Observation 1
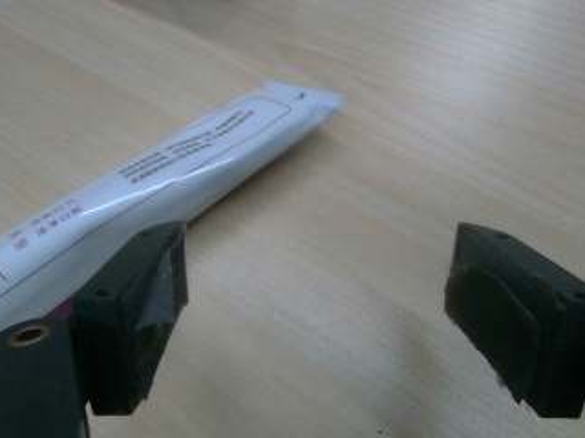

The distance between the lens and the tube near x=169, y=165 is 0.128 metres.
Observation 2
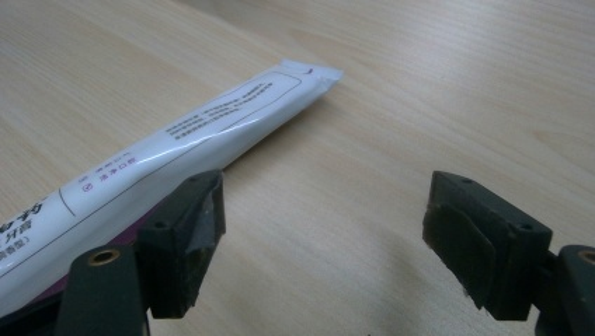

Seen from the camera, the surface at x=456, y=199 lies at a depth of 0.081 metres.
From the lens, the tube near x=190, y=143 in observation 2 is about 0.121 metres away.
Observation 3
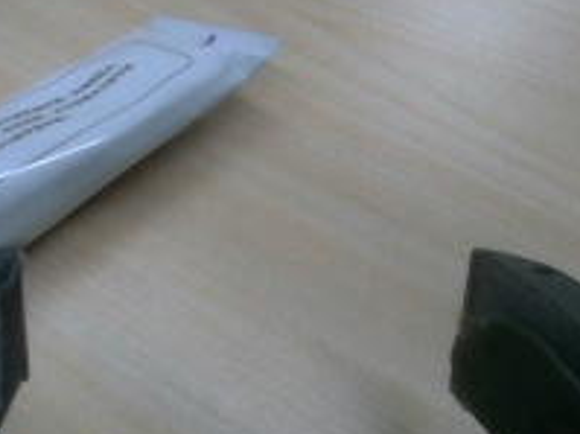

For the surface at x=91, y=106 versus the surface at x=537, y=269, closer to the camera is the surface at x=537, y=269.
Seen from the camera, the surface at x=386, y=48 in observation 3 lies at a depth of 0.184 metres.
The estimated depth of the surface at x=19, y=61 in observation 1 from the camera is 0.199 metres.
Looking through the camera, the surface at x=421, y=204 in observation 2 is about 0.133 metres away.
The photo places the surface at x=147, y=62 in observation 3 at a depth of 0.146 metres.
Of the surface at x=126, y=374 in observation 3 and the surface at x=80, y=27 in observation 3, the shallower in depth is the surface at x=126, y=374 in observation 3.
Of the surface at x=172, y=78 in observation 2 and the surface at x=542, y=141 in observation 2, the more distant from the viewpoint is the surface at x=172, y=78 in observation 2.
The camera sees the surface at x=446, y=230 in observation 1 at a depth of 0.144 metres.
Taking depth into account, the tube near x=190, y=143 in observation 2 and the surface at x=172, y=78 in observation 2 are 0.079 metres apart.
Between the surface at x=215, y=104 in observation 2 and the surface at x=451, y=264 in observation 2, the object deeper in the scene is the surface at x=215, y=104 in observation 2.
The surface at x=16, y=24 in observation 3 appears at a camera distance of 0.177 metres.
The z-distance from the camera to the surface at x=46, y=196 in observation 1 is 0.155 metres.
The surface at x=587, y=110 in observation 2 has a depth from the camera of 0.156 metres.
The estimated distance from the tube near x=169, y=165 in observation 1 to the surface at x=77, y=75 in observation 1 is 0.106 metres.
